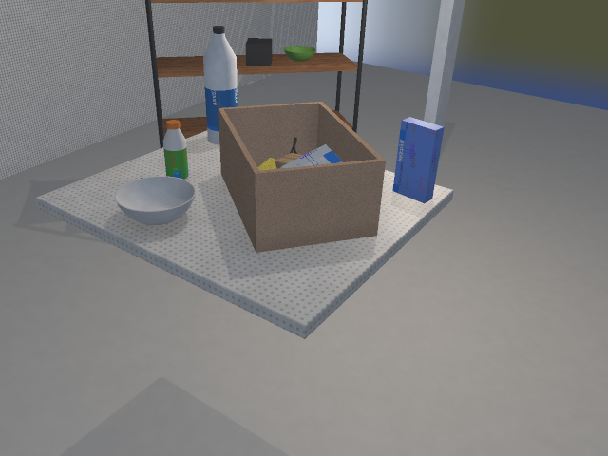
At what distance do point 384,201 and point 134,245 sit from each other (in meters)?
0.568

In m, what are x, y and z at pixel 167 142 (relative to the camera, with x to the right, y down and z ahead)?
(-0.315, -0.196, 1.305)

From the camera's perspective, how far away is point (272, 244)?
43.85 inches

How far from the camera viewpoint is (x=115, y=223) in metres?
1.191

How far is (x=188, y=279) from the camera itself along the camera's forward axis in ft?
3.490

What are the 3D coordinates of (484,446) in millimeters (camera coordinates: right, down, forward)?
(588, 715, 1846)

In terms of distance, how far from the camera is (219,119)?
1.334m

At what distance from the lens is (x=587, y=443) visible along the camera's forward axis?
73.74 inches

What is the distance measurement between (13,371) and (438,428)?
1530 mm

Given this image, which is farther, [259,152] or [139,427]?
[139,427]

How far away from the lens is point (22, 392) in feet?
6.500

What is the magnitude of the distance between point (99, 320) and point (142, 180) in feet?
4.192

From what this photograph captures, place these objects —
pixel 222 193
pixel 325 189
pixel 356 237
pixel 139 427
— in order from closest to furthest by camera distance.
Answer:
pixel 325 189 < pixel 356 237 < pixel 222 193 < pixel 139 427

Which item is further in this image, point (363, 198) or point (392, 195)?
point (392, 195)

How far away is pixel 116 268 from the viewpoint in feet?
8.717

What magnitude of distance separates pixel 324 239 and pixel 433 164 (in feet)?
1.081

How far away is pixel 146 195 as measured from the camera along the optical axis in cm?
125.7

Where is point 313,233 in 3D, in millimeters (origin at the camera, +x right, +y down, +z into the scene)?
(18, 10, 1130)

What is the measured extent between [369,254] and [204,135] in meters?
0.747

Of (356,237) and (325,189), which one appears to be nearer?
(325,189)

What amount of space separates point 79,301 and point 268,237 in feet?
5.354

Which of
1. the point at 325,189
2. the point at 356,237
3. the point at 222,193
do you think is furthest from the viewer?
the point at 222,193

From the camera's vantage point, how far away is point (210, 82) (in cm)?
150.5
